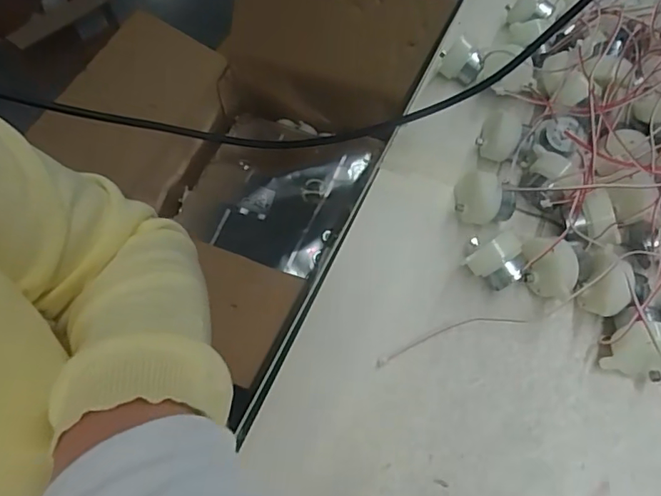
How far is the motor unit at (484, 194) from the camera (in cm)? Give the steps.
Edge pixels: (453, 198), (515, 198)
Actual size ≈ 3.7 cm
Size in the image = 515 - 453 = 62 px
Focal length ≈ 530 px
Depth = focal length × actual size / size in the image = 530 × 3.7 / 62 = 31.6 cm
